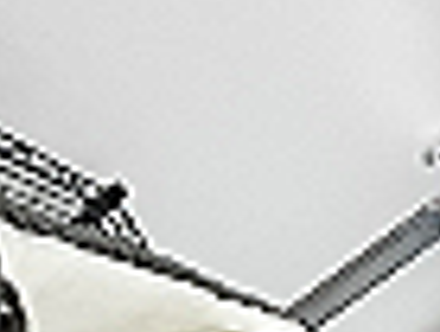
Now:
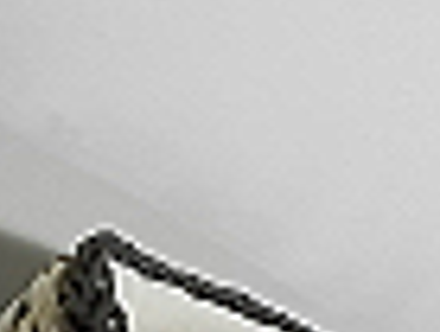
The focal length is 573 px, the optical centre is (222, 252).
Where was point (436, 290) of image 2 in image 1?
[179, 37]
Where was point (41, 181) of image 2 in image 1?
out of view
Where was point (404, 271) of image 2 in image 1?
[147, 6]
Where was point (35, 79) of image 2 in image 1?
out of view
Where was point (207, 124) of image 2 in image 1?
out of view
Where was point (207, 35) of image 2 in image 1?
out of view
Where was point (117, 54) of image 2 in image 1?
out of view
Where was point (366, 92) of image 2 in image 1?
out of view
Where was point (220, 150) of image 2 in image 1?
out of view
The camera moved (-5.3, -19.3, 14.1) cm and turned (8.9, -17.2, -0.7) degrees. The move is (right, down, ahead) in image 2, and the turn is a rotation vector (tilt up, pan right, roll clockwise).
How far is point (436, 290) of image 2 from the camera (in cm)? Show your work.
Same point in image 1: (179, 37)
Lens distortion: small
Without the rotation = (179, 37) rotated by (-8.9, 17.2, 0.7) degrees = (354, 131)
Disparity in y = 131 − 290 = -159 px
Pixels from centre = 131 − 252 = -121 px
Depth = (focal length × move down − pixels from centre × move ahead) ÷ disparity = (573 × (-19.3) − (-121) × 14.1) ÷ (-159) = (-11058.9 − (-1706.1)) ÷ (-159) = -9352.8 ÷ (-159) = 58.8 cm
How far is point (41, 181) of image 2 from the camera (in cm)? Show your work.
Same point in image 1: out of view, so can't triangulate
Depth ≈ 34.1 cm
